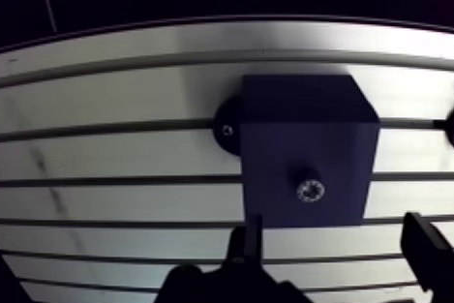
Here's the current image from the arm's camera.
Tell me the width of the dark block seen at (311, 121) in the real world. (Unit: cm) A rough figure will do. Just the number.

7

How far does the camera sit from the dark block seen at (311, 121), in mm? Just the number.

190

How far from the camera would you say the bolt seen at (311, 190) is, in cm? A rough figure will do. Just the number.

21

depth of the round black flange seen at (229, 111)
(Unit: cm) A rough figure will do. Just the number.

25

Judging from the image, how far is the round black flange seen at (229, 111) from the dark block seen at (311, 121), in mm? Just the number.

77

